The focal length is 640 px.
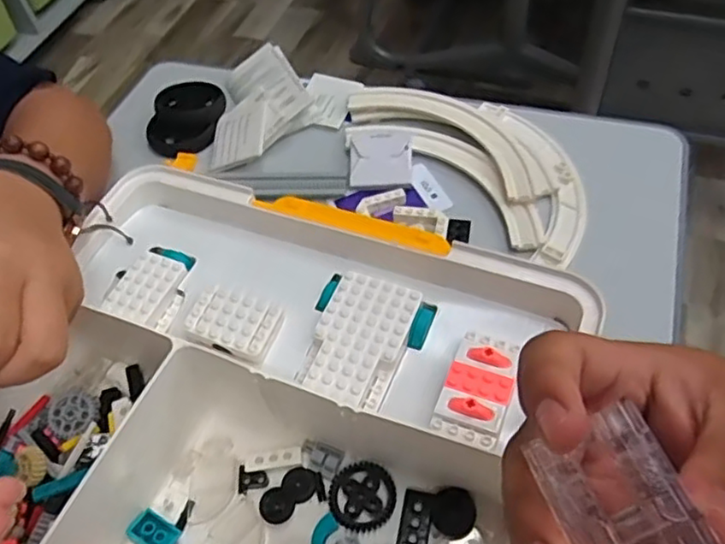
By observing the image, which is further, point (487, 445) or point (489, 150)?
point (489, 150)

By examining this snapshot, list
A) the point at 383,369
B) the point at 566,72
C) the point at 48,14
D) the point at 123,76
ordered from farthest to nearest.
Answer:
the point at 123,76
the point at 48,14
the point at 566,72
the point at 383,369

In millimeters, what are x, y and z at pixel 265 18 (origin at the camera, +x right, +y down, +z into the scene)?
(-260, -680, 1717)

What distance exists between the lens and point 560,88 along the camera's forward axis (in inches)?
55.85

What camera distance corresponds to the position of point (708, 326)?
3.760 feet

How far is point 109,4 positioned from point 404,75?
0.873 meters

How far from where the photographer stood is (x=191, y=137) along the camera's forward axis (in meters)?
0.542

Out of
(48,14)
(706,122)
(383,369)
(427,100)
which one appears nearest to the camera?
(383,369)

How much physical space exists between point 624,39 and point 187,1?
4.043ft

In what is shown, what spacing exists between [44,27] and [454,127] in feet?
4.844

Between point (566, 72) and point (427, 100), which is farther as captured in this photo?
point (566, 72)

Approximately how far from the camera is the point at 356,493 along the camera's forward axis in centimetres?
34.4

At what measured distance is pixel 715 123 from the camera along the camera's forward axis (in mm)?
1090

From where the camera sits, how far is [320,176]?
0.504 m

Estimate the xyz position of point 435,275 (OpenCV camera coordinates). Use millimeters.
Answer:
(42, 2, 365)

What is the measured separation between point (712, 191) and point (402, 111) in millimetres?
966

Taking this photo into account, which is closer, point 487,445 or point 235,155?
point 487,445

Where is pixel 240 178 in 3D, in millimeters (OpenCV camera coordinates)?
(-96, -74, 504)

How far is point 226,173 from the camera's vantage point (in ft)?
1.668

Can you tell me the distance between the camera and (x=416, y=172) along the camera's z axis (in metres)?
0.502

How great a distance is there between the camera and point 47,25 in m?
1.614

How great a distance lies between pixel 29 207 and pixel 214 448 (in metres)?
0.163

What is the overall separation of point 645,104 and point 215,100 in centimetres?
84.1
